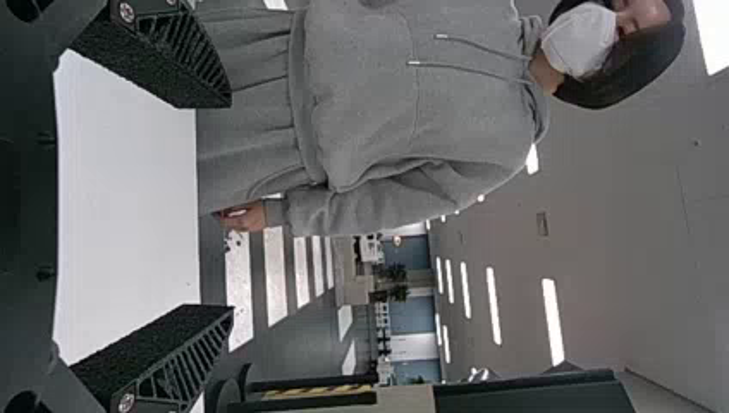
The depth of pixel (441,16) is 2.2 ft.
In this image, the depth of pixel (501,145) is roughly 2.4 ft.
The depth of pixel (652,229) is 7.7 ft.
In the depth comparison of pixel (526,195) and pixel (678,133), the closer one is pixel (678,133).
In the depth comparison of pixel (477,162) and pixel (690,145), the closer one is pixel (477,162).
